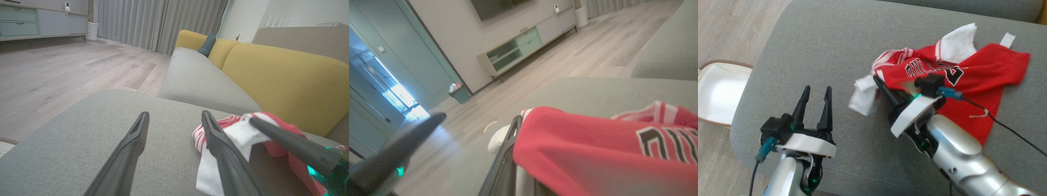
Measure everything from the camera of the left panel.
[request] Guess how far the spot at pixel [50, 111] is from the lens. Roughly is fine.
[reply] Approximately 78 centimeters.
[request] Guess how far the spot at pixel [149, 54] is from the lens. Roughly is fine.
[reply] Approximately 303 centimeters.
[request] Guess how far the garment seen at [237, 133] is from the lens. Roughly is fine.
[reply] Approximately 15 centimeters.
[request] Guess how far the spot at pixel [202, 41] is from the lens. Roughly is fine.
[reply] Approximately 256 centimeters.
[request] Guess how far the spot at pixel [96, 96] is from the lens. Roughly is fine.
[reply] Approximately 41 centimeters.
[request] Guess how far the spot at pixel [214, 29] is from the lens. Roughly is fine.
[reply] Approximately 331 centimeters.
